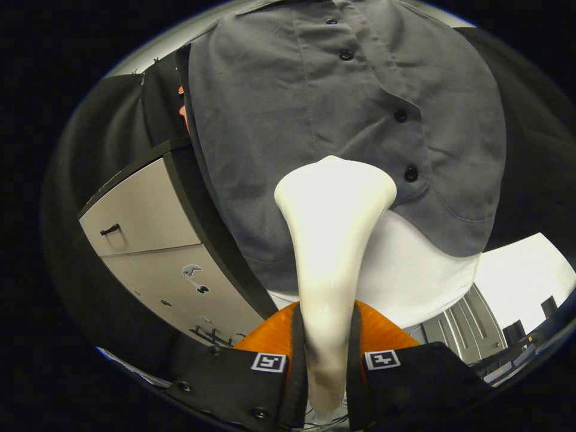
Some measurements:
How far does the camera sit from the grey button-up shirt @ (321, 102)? 17 cm
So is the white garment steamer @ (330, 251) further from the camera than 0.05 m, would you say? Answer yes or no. yes
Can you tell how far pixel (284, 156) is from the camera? 20 cm
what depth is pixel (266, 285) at 26 cm
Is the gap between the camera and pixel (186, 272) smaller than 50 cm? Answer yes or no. yes
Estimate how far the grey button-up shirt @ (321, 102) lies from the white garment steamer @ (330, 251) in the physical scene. 17 cm
